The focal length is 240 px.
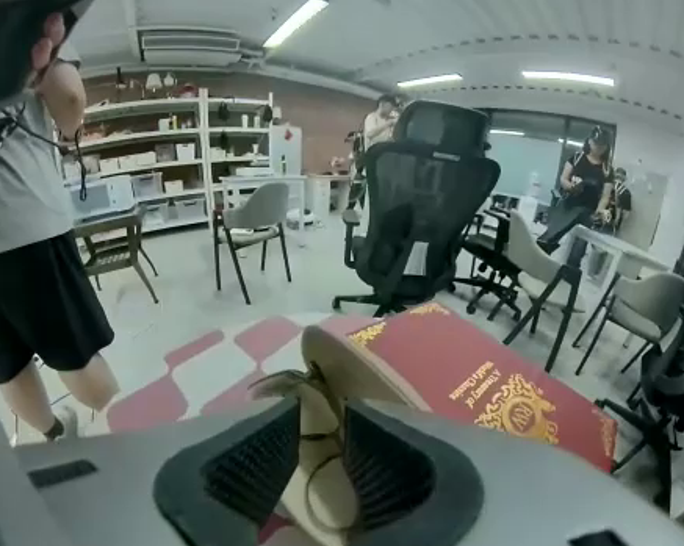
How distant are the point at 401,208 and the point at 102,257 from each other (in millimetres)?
2073

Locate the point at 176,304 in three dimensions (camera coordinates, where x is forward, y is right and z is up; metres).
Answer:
(1.440, -1.186, -0.218)

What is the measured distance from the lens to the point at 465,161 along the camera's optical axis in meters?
0.750

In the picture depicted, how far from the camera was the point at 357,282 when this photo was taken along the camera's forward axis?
1.978 m

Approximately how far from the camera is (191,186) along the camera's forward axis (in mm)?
2981

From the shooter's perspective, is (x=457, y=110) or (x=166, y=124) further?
(x=166, y=124)

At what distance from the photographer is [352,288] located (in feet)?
6.162

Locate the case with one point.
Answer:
[345, 363]

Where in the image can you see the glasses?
(279,384)

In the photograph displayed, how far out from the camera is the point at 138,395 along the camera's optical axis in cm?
18.1

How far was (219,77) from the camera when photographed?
2.837 m

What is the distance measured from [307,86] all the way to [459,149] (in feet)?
14.113

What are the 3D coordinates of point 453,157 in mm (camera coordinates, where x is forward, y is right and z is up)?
(730, 382, 394)

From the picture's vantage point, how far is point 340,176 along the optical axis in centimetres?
446.6

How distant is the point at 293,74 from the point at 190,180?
8.189 feet

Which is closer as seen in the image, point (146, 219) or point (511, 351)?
point (511, 351)

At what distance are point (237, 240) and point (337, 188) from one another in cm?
365.8

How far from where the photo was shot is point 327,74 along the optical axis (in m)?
3.740

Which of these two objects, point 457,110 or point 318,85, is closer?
point 457,110
